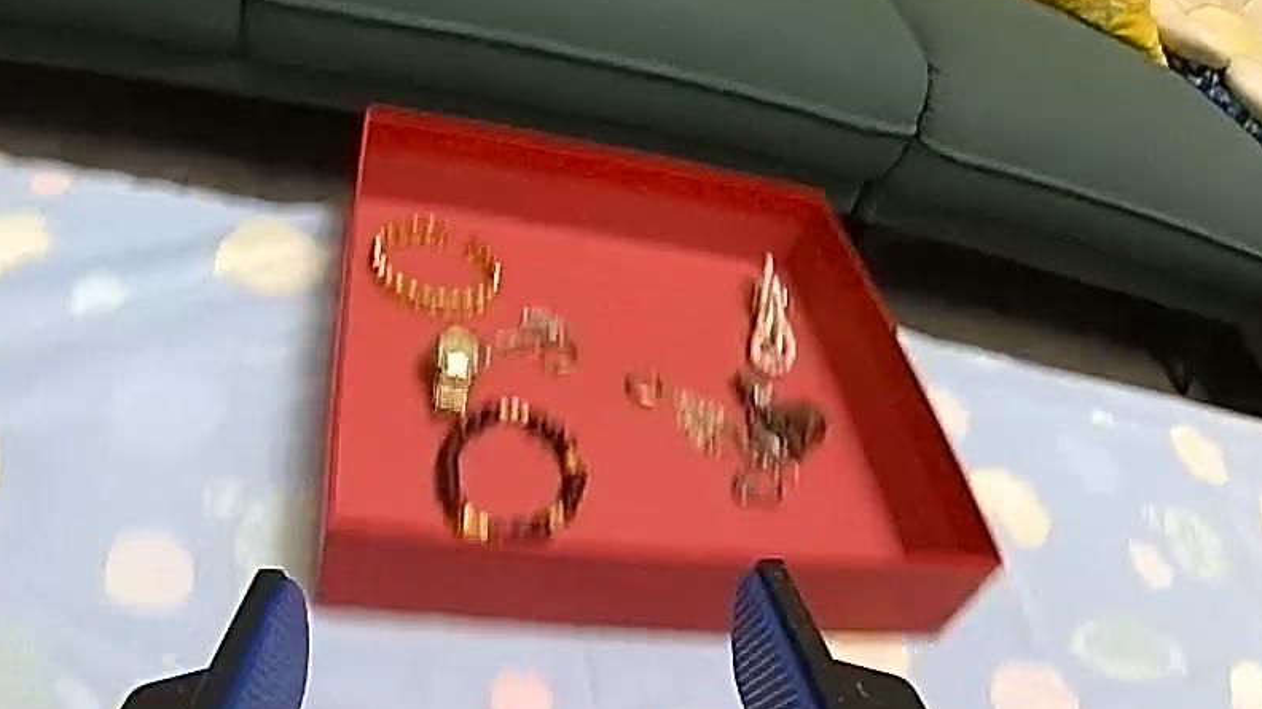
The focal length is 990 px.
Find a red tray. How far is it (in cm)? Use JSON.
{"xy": [639, 250], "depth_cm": 50.6}
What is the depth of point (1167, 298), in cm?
113.8
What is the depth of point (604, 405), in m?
0.415
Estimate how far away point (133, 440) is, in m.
0.338
